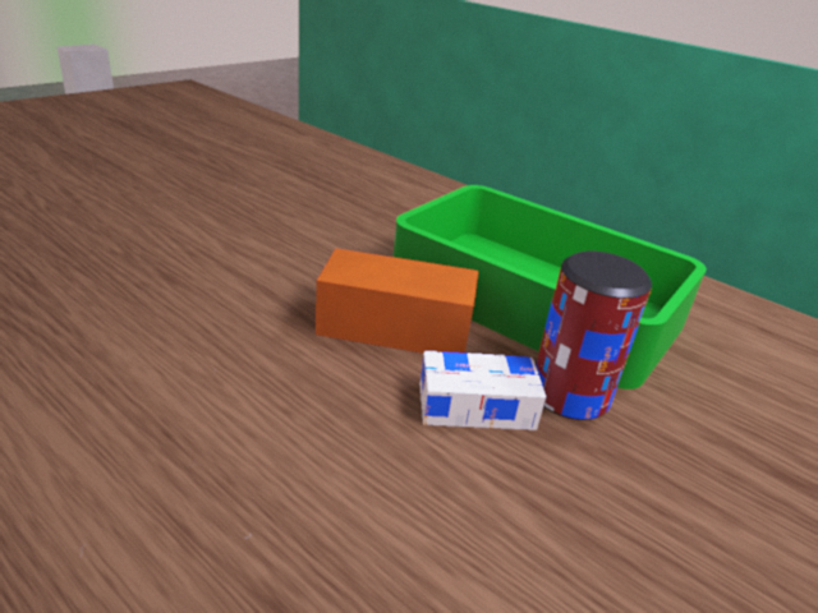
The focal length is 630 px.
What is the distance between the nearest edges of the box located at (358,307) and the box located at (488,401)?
Approximately 36mm.
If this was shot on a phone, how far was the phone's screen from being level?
Approximately 58°.
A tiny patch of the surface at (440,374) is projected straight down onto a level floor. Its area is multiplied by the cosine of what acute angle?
Approximately 0°.
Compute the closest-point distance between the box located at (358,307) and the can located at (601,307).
Approximately 62mm.
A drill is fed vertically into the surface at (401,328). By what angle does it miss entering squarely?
Approximately 90°.
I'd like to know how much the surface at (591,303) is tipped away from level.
Approximately 90°.
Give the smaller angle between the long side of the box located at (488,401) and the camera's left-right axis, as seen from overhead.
Approximately 2°.
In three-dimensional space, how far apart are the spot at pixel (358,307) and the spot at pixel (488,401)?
Approximately 145mm.
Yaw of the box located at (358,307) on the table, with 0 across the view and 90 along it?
Approximately 9°.
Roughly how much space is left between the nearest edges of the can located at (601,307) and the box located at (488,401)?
Approximately 4mm.
